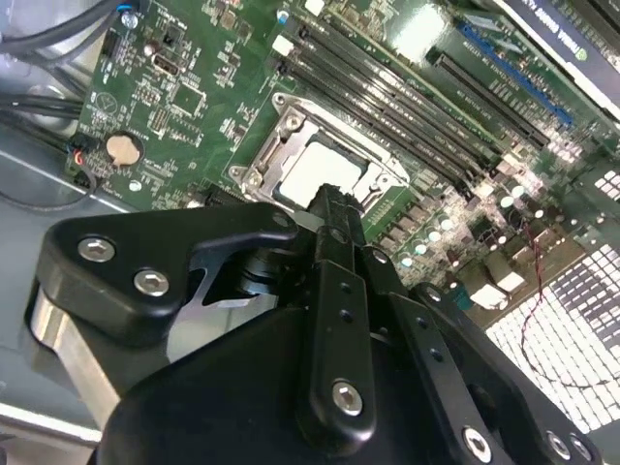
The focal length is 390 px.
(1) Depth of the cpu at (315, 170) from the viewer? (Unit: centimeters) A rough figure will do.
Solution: ~24 centimeters
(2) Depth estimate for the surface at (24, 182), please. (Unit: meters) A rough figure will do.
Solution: ~0.23 meters
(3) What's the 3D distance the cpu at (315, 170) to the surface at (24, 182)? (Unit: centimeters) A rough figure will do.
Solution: ~18 centimeters
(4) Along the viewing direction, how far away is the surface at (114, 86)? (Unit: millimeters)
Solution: ~220 millimeters
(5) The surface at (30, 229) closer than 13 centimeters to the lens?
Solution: no
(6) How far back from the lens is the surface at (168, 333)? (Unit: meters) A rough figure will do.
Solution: ~0.07 meters
